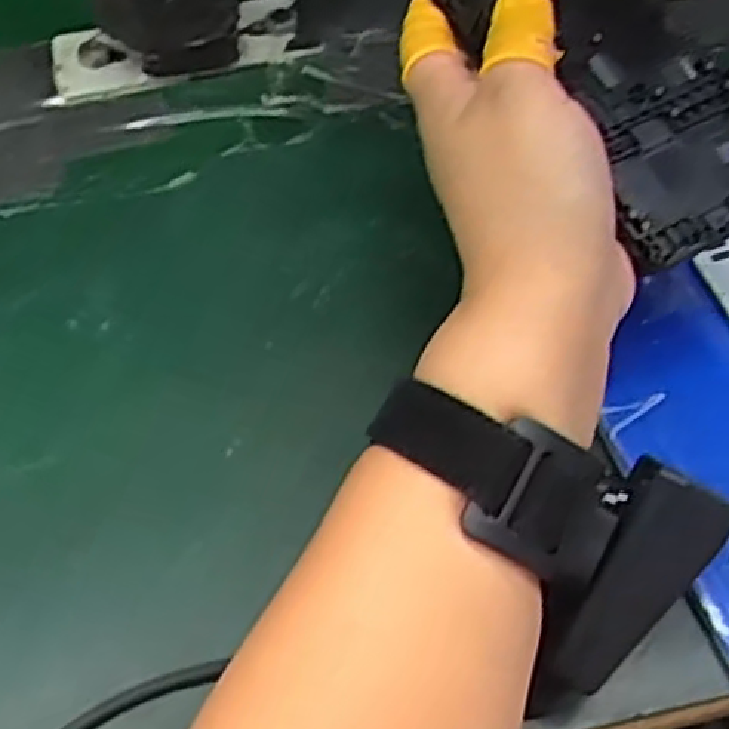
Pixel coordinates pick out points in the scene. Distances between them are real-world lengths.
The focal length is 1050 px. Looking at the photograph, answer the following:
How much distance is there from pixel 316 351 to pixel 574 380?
133 mm

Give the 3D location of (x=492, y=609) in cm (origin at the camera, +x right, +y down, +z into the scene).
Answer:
(3.3, 6.4, 27.9)

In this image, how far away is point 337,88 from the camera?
1.535 feet

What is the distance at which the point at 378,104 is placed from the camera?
1.510 feet

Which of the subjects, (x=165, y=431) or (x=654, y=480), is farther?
(x=165, y=431)

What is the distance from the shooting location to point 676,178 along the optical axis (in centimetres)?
34.6

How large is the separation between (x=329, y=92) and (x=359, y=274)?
4.00 inches

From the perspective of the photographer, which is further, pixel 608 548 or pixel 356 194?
pixel 356 194

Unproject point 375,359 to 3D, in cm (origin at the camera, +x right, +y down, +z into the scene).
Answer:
(0.4, -0.2, 39.6)

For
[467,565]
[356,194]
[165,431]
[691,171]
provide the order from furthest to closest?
[356,194] → [165,431] → [691,171] → [467,565]

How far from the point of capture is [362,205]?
1.427 feet

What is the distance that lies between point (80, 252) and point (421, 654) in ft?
0.74

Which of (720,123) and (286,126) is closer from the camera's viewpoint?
(720,123)

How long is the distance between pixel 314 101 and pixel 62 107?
0.369 ft

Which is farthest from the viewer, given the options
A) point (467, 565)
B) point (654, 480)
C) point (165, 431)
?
point (165, 431)

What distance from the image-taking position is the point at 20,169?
0.44 metres

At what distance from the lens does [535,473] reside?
282 millimetres

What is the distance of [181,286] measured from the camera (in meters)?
0.41

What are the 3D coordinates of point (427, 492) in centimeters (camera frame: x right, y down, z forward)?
(1.7, 3.4, 28.1)

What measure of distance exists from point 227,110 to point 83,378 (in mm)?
143

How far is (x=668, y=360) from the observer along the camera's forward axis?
1.283 feet

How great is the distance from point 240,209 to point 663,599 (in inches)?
8.91

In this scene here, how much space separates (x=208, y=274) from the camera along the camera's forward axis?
1.368ft
